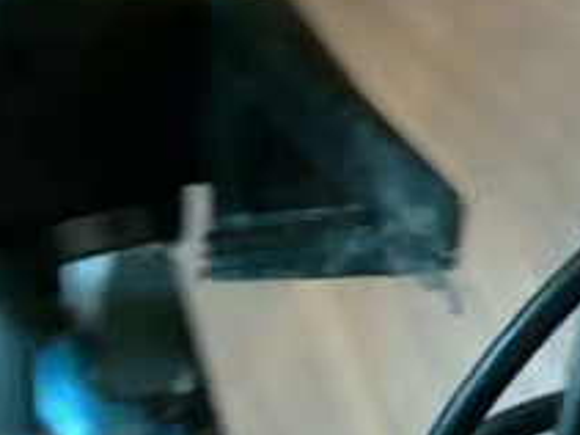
Question: Quick one: the spot at (284, 367) or the spot at (300, 20), which is farther out from the camera?
Answer: spot at (284, 367)

Question: Could you check which is nearer to the camera, the spot at (430, 334) or the spot at (116, 72)?
Answer: spot at (116, 72)

Question: What's the camera depth reading for the spot at (290, 20)? Report lengths in mm.
Answer: 185

Question: What distance separates the spot at (369, 9) from the spot at (64, 53)? Report lengths in mm.
Answer: 344

Question: Of the spot at (64, 53) and the spot at (369, 9), which is a longer way from the camera?
Answer: spot at (369, 9)

Question: Tell me the distance between the spot at (430, 334) and the spot at (116, 72). Report lengths in mm.
Answer: 256

Question: Report the point-to-point distance between the spot at (284, 367) and the spot at (300, 20). Report lengths in mm.
Answer: 392

